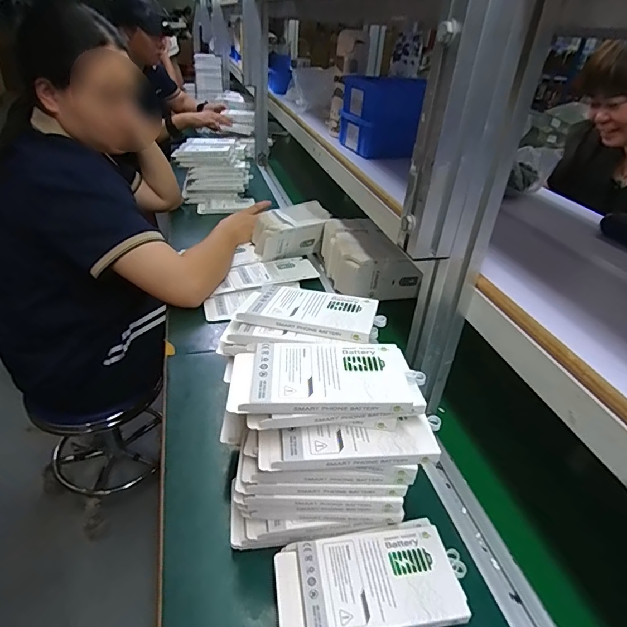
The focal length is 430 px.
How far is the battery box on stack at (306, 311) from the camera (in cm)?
47.3
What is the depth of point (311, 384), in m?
0.369
